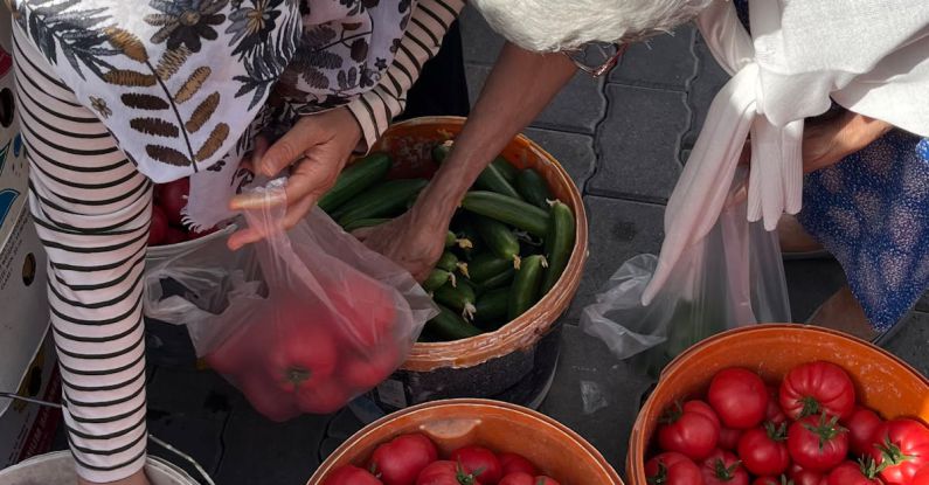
distance from the white plastic bag seen at (x=693, y=292) to the large orange bucket seen at (x=517, y=337) is roughly 0.9 feet
Looking through the camera, the red tomato seen at (x=817, y=392) is about 5.5 feet away.
The distance from the clear plastic bag seen at (x=296, y=314) to the green cucumber seen at (x=557, y=244) is 1.1 feet.
The distance between the lens and the clear plastic bag seen at (x=296, y=314) is 5.1 feet.
The real-world distance between the red tomato seen at (x=817, y=392) and pixel (x=229, y=314) is approximately 2.2 feet.
The green cucumber seen at (x=557, y=244) is at a depth of 5.6 feet.
Looking at pixel (x=60, y=216) and the white plastic bag seen at (x=693, y=292), what sits nearer the lens is pixel (x=60, y=216).
